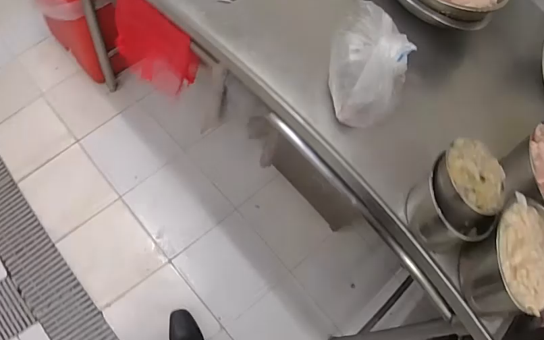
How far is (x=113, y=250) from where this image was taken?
1.303 metres

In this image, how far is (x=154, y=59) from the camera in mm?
956

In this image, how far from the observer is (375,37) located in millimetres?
652

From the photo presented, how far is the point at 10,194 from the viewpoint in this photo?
4.299 ft

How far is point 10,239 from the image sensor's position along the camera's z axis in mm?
1242

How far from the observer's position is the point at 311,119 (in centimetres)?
68.8

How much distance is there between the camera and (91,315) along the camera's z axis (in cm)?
120.6
